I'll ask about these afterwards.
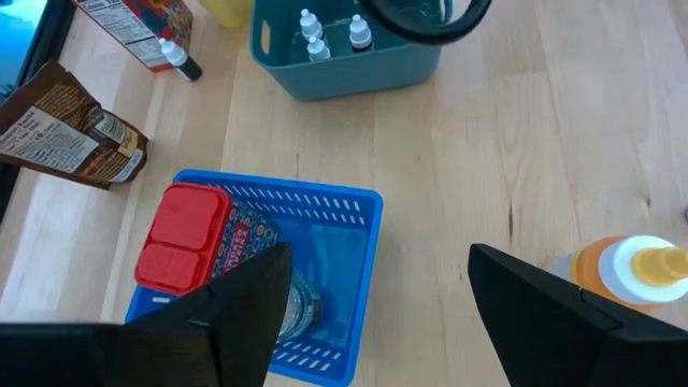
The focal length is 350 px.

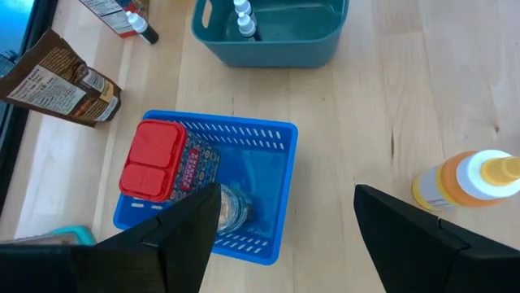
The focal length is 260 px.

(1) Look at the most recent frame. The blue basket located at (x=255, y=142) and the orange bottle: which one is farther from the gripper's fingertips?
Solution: blue basket
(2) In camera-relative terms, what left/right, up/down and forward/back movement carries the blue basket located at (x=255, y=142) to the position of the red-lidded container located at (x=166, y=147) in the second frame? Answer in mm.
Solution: 70 to the left / 5 down / 54 back
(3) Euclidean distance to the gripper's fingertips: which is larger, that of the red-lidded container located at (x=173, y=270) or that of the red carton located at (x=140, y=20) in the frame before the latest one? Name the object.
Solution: red carton
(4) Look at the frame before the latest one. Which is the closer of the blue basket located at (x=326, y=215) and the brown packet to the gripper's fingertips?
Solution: blue basket
